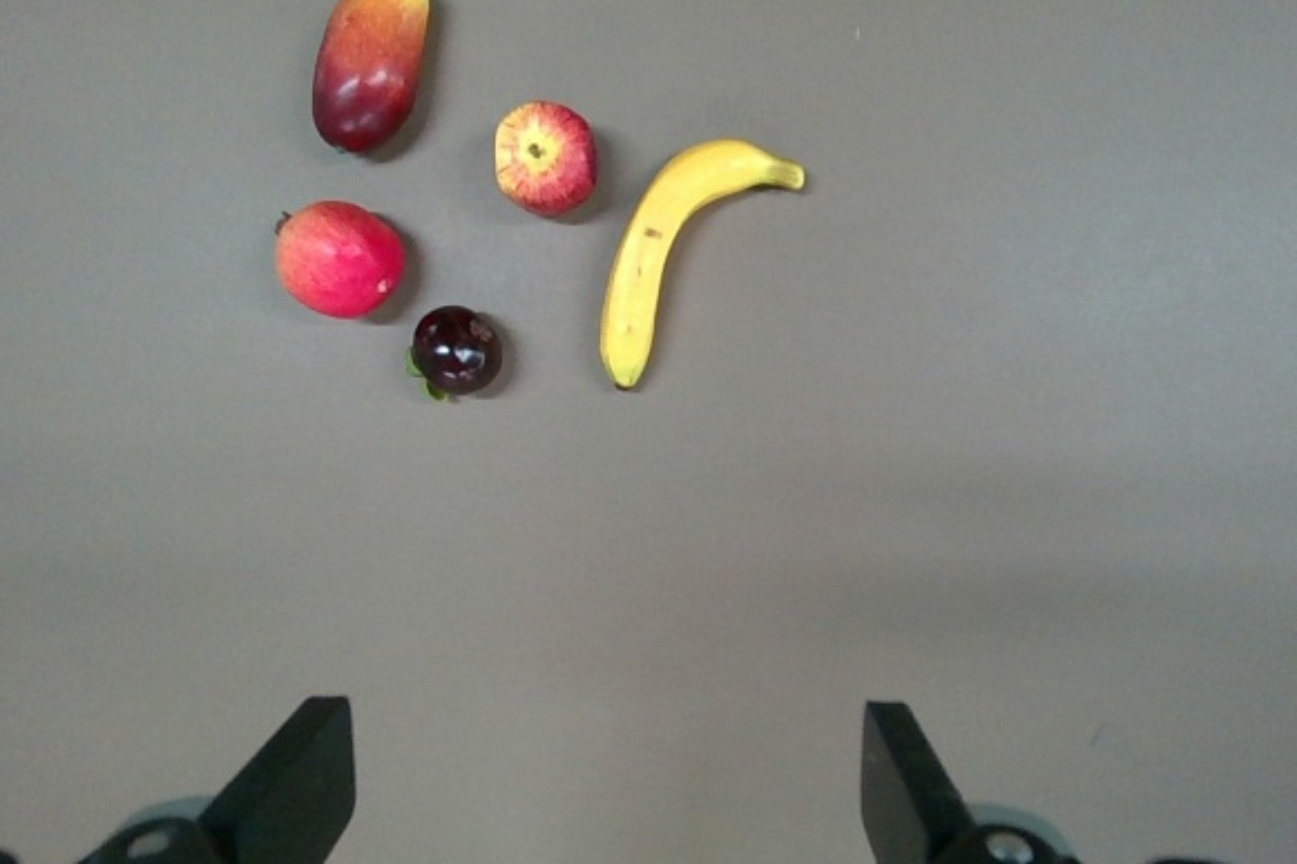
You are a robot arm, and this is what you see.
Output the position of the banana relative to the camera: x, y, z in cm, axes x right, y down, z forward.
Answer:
[3.0, -16.2, 57.2]
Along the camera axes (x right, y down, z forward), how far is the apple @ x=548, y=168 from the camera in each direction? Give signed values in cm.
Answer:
[-7.2, -15.8, 54.9]
